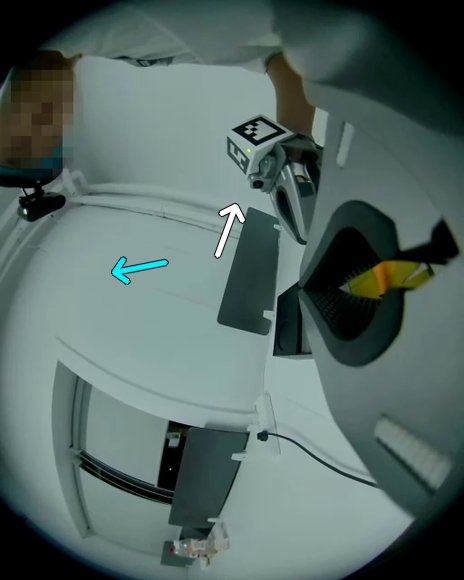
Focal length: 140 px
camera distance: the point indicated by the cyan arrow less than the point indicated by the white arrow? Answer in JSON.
{"value": true}
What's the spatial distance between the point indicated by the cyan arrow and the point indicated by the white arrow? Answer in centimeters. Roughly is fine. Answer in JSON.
{"value_cm": 89}
